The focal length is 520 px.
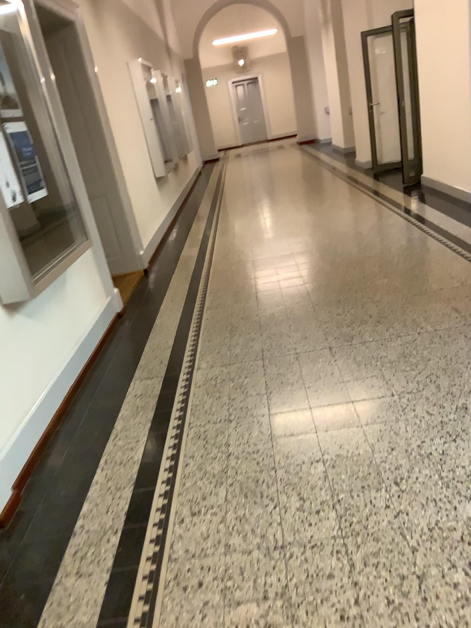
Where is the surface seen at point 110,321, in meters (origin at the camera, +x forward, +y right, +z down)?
(4.15, -1.00, 0.07)

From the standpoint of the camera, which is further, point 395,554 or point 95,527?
point 95,527

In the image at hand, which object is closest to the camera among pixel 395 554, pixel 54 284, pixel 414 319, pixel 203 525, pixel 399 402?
pixel 395 554

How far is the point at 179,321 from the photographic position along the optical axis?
156 inches

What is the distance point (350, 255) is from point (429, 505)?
310 centimetres

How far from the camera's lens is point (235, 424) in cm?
252

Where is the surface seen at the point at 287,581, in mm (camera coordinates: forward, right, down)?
(1646, 159, 847)

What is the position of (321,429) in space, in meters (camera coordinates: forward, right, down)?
(2.36, 0.38, 0.53)

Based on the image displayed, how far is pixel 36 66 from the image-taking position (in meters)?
3.10

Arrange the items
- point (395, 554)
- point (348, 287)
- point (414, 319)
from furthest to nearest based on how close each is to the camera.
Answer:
point (348, 287)
point (414, 319)
point (395, 554)

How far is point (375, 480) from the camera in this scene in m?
1.99

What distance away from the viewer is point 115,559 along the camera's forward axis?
186cm

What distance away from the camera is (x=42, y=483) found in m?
2.35

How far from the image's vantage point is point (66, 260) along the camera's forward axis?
3002mm

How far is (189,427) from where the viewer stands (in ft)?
8.46

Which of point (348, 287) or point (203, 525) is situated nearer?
point (203, 525)

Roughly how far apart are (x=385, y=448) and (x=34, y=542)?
56.4 inches

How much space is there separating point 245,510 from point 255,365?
1.17 meters

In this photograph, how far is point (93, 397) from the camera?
9.99 ft

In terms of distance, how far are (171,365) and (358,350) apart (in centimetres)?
114

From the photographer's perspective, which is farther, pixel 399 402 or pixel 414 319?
pixel 414 319

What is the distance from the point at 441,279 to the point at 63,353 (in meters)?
2.62

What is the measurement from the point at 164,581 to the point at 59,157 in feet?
8.47
